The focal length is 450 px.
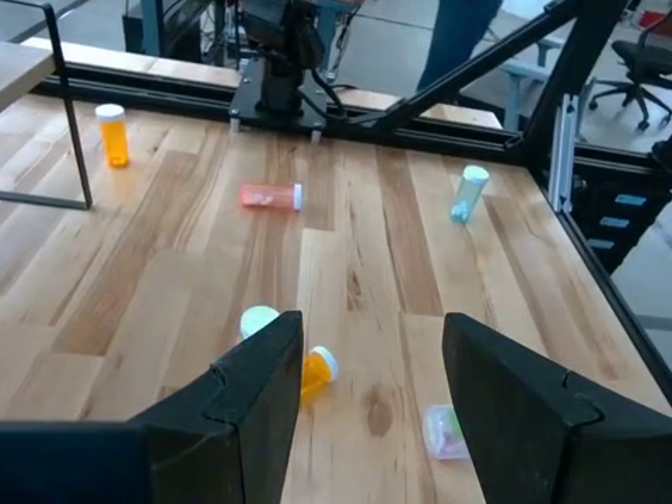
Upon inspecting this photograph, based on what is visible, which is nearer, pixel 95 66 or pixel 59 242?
pixel 59 242

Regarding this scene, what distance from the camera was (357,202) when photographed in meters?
0.521

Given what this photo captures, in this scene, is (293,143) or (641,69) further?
(641,69)

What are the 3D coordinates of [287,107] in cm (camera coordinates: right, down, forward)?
(-6.4, -19.1, 60.0)

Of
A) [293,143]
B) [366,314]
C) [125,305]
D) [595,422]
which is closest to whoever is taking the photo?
[595,422]

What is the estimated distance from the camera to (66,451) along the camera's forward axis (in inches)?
1.34

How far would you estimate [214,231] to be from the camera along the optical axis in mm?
443

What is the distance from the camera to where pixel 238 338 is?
0.355 m

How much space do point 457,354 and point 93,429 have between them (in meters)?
0.076

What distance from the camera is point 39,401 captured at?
0.961 feet

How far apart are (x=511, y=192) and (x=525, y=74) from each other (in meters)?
1.336

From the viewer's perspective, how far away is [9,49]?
1.102 feet

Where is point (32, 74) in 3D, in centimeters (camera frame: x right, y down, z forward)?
(-21.6, -12.6, 32.3)

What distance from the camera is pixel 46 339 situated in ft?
1.074

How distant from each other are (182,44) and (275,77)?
1657 millimetres

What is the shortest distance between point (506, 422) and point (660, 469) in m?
0.031

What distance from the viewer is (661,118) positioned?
344.3cm
